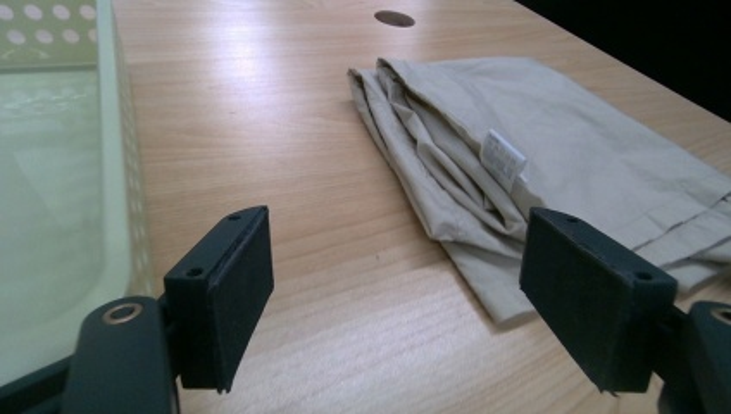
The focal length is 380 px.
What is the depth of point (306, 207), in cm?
21.2
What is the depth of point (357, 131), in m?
0.27
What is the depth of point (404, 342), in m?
0.17
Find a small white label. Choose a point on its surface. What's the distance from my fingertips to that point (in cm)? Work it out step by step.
Where the fingertips would meet: at (397, 231), depth ≈ 11.4 cm
Small white label: at (504, 159), depth ≈ 19.2 cm
Forward = object depth - fingertip depth = 19.2 - 11.4 = 7.8 cm
Right of the fingertips ≈ 6.2 cm
Down from the fingertips ≈ -3.2 cm
Straight-line distance = √(forward² + right² + down²) = √(7.8² + 6.2² + (-3.2)²) = 10.5 cm
